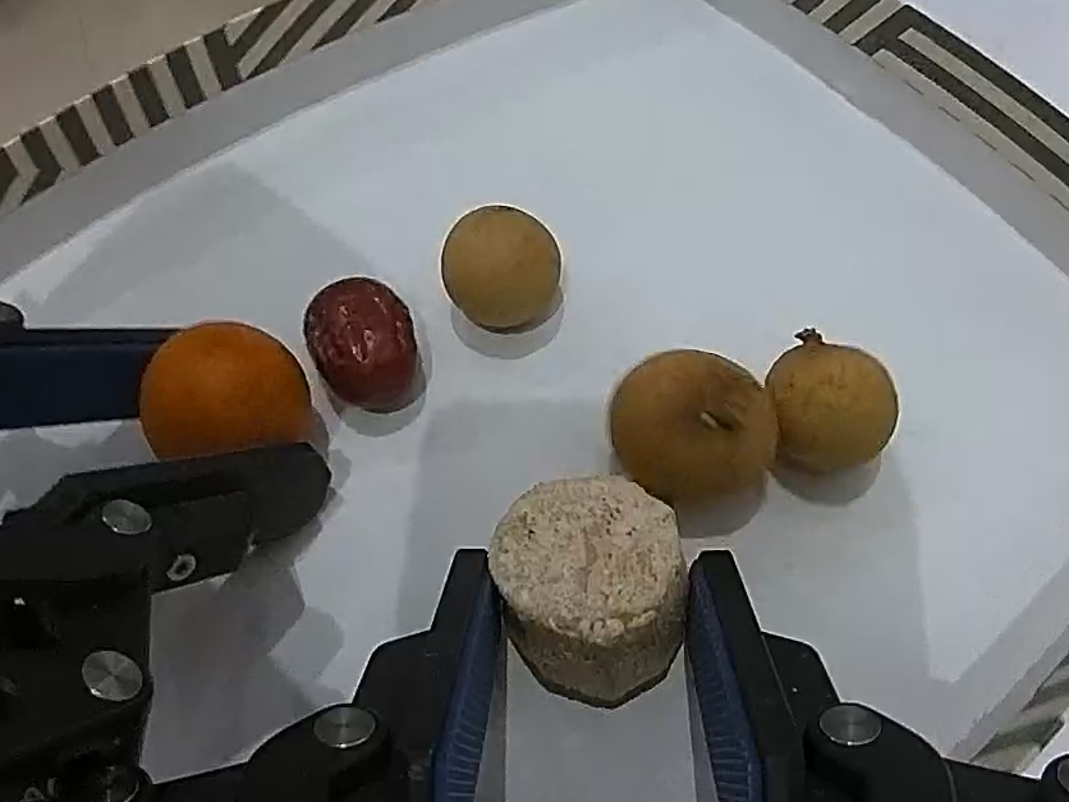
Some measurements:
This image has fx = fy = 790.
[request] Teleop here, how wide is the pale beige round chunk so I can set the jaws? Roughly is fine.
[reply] Looks like 3 cm.
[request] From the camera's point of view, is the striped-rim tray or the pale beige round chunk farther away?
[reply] The farther one is the striped-rim tray.
